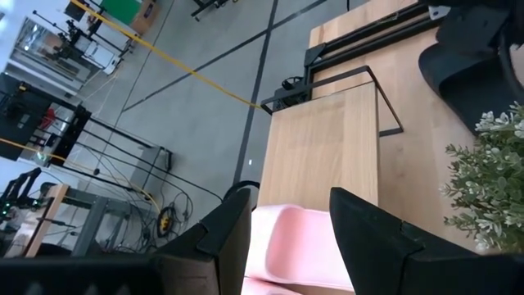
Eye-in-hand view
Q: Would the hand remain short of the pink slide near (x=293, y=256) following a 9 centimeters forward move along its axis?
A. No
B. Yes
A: B
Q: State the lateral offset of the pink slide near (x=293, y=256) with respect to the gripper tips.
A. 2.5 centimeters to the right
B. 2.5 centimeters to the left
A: A
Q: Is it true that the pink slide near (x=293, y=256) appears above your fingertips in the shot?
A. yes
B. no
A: B
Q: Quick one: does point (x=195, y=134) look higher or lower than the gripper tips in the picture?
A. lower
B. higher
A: B
